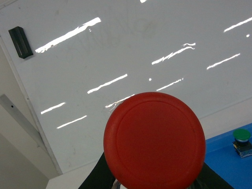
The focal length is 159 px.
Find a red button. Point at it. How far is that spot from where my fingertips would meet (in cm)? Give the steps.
Where the fingertips would meet: at (141, 134), depth ≈ 10.0 cm
Red button: at (154, 141), depth ≈ 5.9 cm
Ahead = object depth − fingertip depth = 5.9 − 10.0 = -4.1 cm
Right of the fingertips ≈ 0.1 cm
Down from the fingertips ≈ -0.7 cm
Total distance = √(ahead² + right² + down²) = √((-4.1)² + 0.1² + (-0.7)²) = 4.2 cm
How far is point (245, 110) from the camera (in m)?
0.558
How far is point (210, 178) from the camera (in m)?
0.065
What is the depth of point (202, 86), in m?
0.615
